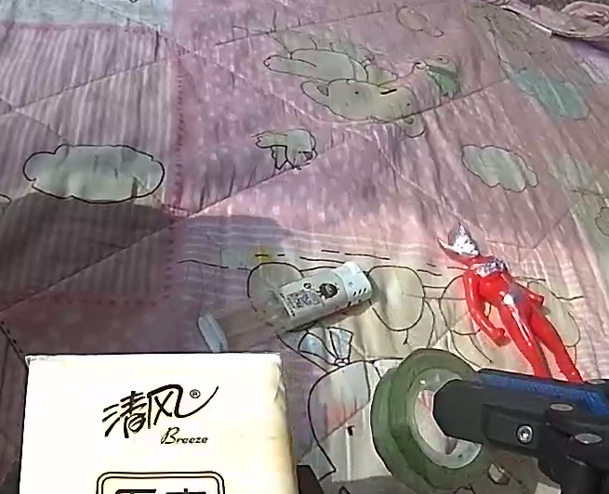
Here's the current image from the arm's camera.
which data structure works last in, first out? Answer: a stack
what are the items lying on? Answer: They're on a pink quilted bedcover with cartoon drawings and cloud shapes.
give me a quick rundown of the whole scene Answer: A pink cartoon-print quilt has a few items scattered on it: a red toy figure with a silver head, a clear container with a white labeled end, and a green roll of tape. A pale Breeze package sits at the bottom left. A dark gripper-like part reaches in from the lower right, by the tape.
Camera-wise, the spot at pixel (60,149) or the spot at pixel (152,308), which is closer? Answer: the spot at pixel (152,308)
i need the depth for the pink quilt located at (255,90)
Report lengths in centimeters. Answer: 34.2 cm
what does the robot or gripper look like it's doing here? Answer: It seems to be picking up or handling a roll of green tape.
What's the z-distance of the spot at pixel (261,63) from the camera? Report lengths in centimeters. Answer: 36.7 cm
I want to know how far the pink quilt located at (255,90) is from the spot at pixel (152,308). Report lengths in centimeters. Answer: 17.3 cm
